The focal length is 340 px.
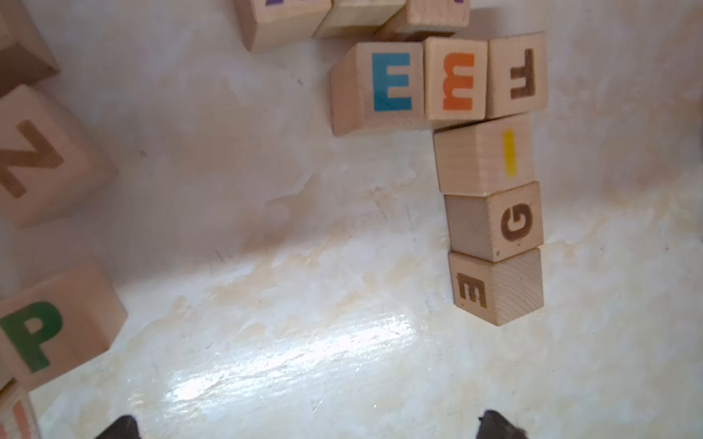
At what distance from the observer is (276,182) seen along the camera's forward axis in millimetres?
151

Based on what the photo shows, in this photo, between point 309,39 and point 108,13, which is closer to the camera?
point 108,13

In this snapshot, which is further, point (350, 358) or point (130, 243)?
point (350, 358)

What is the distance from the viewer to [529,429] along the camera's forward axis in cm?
23.1

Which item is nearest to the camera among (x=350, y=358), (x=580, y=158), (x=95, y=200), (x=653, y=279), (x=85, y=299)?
(x=85, y=299)

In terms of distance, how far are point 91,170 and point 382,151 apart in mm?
123

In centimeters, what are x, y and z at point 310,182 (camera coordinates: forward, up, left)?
(15.7, 1.6, 2.0)

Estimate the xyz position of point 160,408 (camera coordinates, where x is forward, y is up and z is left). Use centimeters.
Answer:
(13.8, -8.1, 8.7)

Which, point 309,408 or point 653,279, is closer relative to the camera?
point 309,408

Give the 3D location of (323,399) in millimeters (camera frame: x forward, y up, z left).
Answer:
(170, -88, 15)

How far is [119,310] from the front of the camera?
0.404 ft

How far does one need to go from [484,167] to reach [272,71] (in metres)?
0.101

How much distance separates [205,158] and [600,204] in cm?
23.5

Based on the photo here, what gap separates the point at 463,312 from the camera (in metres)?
0.200

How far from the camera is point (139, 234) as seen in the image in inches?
5.09

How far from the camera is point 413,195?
180 mm

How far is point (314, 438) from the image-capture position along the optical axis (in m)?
0.170

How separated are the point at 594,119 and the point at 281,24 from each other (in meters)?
0.194

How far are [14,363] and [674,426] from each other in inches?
16.69

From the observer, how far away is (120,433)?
0.248 feet

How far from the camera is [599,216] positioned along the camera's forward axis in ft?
0.767

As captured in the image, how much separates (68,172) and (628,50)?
0.292m

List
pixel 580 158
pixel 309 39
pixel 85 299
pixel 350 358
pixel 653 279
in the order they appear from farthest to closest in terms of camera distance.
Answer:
1. pixel 653 279
2. pixel 580 158
3. pixel 350 358
4. pixel 309 39
5. pixel 85 299
